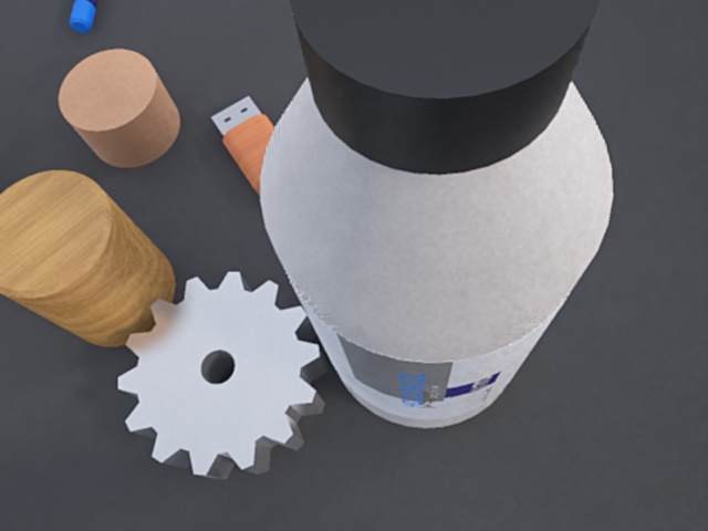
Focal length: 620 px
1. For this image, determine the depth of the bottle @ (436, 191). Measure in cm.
6.9
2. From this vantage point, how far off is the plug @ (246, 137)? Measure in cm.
19.3
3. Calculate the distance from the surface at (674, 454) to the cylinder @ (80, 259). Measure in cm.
15.1
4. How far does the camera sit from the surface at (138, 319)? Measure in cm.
16.9
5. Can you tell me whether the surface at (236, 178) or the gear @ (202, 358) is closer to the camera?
gear @ (202, 358)
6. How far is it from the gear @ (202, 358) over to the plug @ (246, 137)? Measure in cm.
7.4
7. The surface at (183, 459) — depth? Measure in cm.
15.7
